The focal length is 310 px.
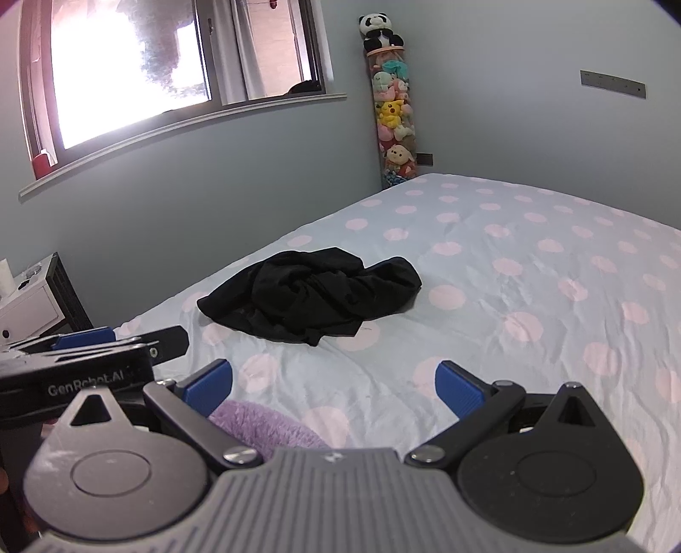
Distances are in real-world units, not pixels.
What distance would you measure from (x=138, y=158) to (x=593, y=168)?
7.947ft

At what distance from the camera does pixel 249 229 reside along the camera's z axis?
1.698m

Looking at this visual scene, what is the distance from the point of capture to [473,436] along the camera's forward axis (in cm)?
6.3

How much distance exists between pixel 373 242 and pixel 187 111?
1226 mm

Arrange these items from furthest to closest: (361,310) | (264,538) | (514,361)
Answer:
(361,310)
(514,361)
(264,538)

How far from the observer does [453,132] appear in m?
1.931

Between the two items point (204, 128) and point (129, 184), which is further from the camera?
point (204, 128)

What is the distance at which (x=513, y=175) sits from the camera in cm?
174.8

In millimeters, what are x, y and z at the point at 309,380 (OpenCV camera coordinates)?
(-37, 134, 440)

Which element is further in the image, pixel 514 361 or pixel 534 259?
pixel 534 259

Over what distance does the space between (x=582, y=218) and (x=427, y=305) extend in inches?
28.04

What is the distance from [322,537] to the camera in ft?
0.119

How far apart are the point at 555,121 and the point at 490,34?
0.700 meters

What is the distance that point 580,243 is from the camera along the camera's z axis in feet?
2.140

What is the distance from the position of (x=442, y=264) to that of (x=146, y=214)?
1.291 m

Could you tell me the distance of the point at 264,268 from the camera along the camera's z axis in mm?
566

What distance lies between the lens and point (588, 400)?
0.219 feet

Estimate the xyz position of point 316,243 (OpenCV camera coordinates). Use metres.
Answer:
(-0.052, -0.116, 0.852)

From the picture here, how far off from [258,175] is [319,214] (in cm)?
52.3

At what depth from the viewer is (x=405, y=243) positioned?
0.776 meters

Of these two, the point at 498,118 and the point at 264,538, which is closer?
the point at 264,538

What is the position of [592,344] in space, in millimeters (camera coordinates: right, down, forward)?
(423, 97, 392)

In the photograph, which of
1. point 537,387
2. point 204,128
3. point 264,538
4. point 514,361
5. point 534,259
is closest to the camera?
point 264,538
